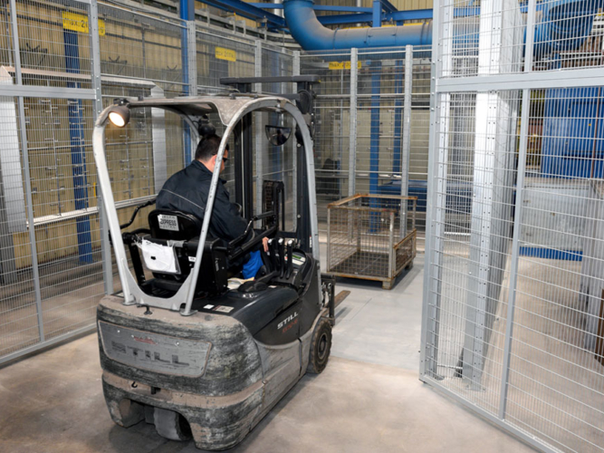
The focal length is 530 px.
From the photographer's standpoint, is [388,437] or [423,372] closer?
[388,437]

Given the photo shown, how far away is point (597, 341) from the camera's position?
429 centimetres

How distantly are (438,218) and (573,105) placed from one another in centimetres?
124

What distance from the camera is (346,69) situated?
913 centimetres

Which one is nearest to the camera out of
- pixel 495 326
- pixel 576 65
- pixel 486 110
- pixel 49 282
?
pixel 576 65

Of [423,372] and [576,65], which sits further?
[423,372]

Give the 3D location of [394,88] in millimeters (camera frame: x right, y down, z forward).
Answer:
(1552, -2320, 8840)

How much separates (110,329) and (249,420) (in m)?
1.06

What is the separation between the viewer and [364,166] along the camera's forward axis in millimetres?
10200

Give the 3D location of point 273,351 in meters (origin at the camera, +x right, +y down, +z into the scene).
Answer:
(-0.19, 0.86, 3.62)

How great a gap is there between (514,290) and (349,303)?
10.2 ft

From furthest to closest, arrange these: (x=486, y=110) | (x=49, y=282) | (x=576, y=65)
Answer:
1. (x=49, y=282)
2. (x=486, y=110)
3. (x=576, y=65)

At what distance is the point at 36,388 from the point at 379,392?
9.13 ft

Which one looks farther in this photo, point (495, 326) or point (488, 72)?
point (495, 326)

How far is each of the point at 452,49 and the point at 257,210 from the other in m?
4.76

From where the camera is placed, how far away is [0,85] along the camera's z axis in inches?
170

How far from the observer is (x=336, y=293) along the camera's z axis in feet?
21.6

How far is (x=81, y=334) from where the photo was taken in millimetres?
5381

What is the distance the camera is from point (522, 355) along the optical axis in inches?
190

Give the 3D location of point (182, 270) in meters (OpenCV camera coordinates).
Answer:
(-0.78, 0.29, 3.45)

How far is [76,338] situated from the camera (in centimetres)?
531

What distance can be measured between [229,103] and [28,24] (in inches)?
118

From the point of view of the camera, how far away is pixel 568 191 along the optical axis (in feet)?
21.8
